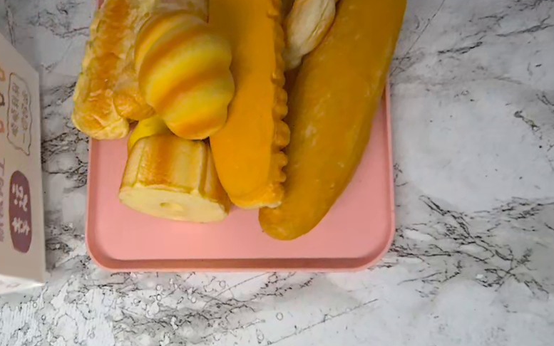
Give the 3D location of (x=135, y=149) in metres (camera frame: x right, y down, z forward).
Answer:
(-0.110, -0.016, 0.355)

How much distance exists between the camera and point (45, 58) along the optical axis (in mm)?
488

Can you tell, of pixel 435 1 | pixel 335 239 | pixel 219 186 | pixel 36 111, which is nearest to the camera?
pixel 219 186

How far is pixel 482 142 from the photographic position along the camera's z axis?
0.390 metres

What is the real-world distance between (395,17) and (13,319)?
419 millimetres

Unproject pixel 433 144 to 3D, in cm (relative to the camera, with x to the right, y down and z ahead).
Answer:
(11.3, -1.8, 39.5)

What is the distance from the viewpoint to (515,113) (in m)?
0.391

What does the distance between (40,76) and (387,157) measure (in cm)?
35.8

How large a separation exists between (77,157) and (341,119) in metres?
0.263

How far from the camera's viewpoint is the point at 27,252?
389 mm

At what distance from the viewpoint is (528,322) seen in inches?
14.08

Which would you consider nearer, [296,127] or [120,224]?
[296,127]

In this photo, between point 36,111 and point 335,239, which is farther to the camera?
point 36,111

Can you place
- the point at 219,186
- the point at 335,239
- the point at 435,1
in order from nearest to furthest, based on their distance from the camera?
the point at 219,186, the point at 335,239, the point at 435,1

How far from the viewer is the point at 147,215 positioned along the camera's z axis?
16.67 inches

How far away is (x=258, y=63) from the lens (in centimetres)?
35.0

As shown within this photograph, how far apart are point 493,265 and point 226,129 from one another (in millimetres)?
211

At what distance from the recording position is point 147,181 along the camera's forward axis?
0.335 m

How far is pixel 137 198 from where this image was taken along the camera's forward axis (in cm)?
35.8

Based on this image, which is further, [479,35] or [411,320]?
[479,35]

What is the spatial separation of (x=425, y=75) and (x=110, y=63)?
0.262 metres

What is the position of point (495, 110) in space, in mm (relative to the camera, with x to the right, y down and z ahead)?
(155, -41, 393)

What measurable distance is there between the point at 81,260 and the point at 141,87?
19.2 cm
